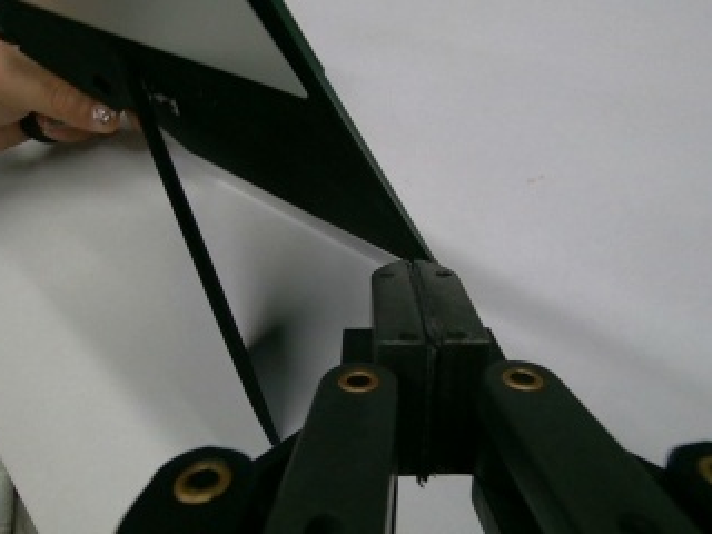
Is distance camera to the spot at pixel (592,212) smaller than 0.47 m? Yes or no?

yes

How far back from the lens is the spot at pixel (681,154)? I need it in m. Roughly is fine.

0.22 m

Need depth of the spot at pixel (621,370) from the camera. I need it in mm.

176 mm

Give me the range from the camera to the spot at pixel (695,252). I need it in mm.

194 mm

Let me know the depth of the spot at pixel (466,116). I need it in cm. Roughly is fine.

27 cm

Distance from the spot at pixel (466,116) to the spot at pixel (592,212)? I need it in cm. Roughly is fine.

9 cm

